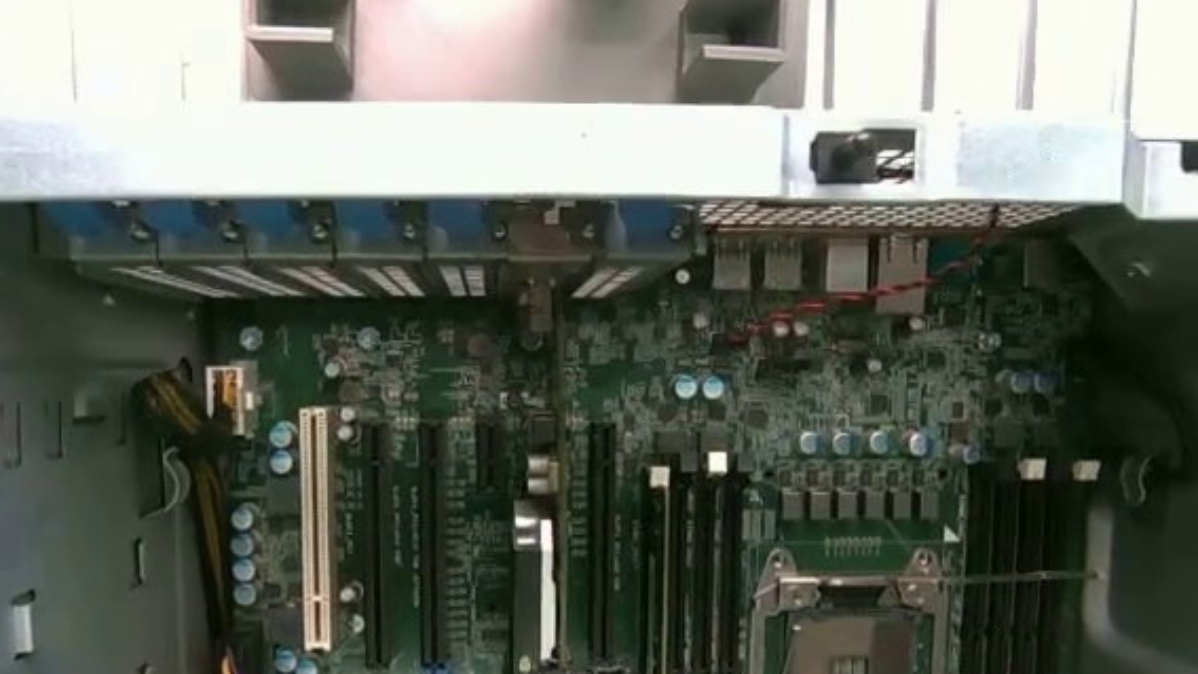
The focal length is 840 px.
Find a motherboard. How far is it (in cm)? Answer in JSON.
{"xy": [734, 508], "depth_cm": 30.3}
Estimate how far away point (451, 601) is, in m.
0.308
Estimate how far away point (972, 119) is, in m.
0.153
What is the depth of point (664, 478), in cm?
28.6
